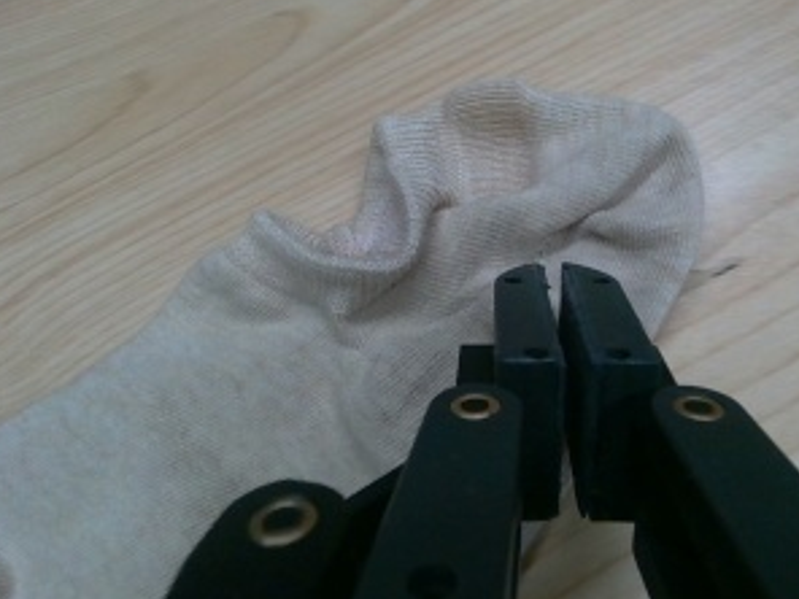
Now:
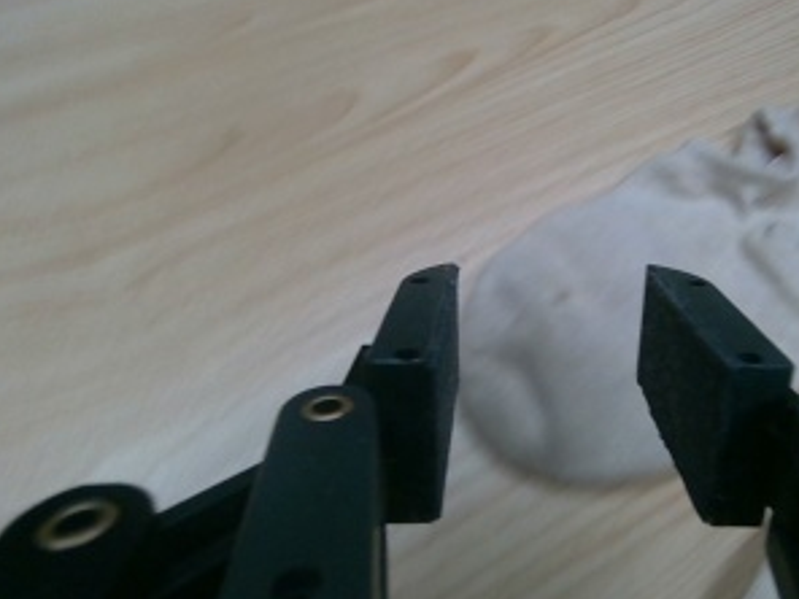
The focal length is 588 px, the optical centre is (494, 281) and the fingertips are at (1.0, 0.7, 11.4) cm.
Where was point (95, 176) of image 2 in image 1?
out of view
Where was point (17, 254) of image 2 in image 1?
out of view
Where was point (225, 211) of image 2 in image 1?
[126, 195]
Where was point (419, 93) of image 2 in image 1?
[394, 5]
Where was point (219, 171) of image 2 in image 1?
[121, 134]
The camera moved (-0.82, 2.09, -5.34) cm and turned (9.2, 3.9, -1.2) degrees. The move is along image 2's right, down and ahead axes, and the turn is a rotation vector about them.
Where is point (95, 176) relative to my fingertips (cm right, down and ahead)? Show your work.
Match in image 1: out of view, so can't triangulate
Depth by eye: about 18.6 cm
Right of the camera: about -12.8 cm
Down from the camera: about -3.3 cm
From the fingertips = (right, down, depth) - fingertips = (-12.8, -3.3, 18.6) - (1.0, 0.7, 11.4) = (-13.8, -4.0, 7.2) cm
Would the fingertips close on that exact spot? no
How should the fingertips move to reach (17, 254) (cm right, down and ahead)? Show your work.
Match in image 1: out of view, so can't triangulate
Depth by eye: about 16.8 cm
Right of the camera: about -13.8 cm
Down from the camera: about -0.8 cm
From the fingertips = (right, down, depth) - fingertips = (-13.8, -0.8, 16.8) - (1.0, 0.7, 11.4) = (-14.8, -1.5, 5.4) cm
Would the fingertips close on that exact spot? no
